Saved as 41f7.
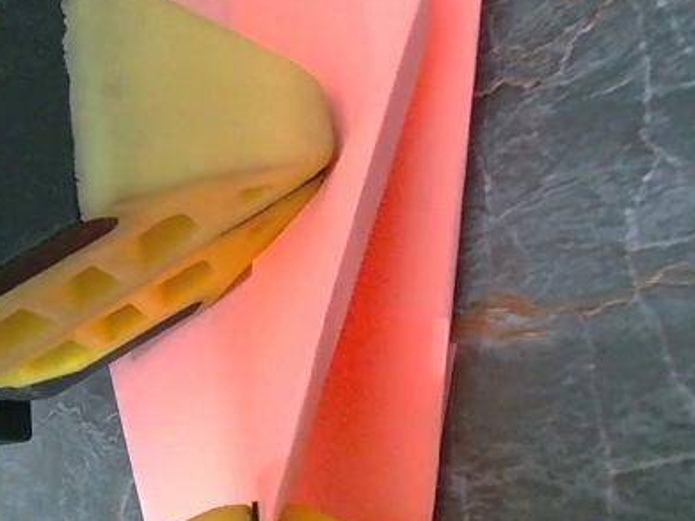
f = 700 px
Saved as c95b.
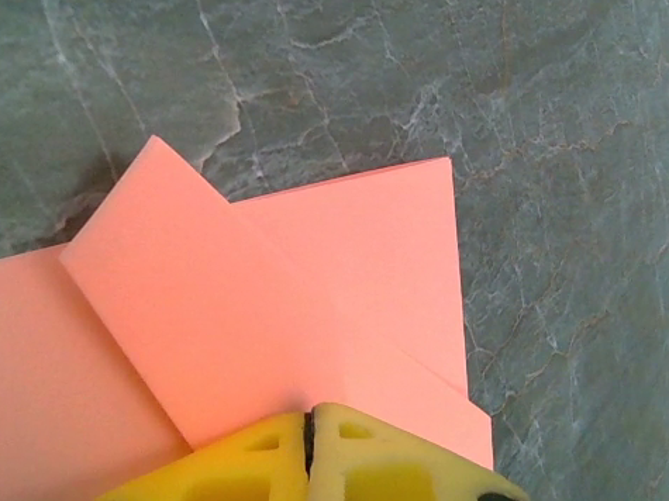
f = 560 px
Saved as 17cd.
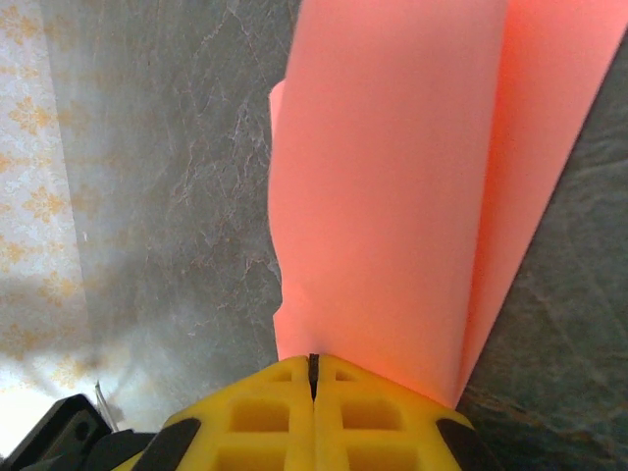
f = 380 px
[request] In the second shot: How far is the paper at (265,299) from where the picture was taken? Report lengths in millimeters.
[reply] 87
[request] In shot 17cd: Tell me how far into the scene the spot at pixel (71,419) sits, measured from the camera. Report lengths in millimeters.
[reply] 134
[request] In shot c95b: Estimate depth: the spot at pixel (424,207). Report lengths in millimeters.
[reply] 115
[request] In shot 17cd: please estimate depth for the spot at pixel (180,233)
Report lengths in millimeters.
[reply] 180
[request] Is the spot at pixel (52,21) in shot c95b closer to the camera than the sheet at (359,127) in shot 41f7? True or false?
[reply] true
